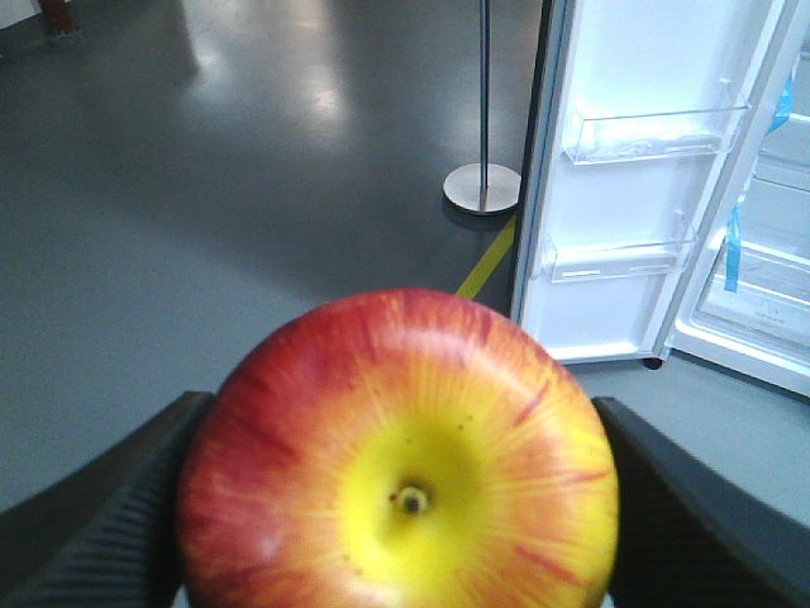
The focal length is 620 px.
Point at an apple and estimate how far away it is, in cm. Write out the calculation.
Pixel: (400, 455)
Endpoints: (191, 448), (609, 448)
Size in pixels = 609 - 191 = 418 px
Actual size: about 6.5 cm
Depth = focal length * actual size / size in pixels = 620 * 6.5 / 418 = 9.6 cm
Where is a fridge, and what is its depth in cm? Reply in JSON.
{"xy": [665, 222], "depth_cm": 120.4}
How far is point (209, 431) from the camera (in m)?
0.096
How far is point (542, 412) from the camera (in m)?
0.096
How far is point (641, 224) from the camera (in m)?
1.203
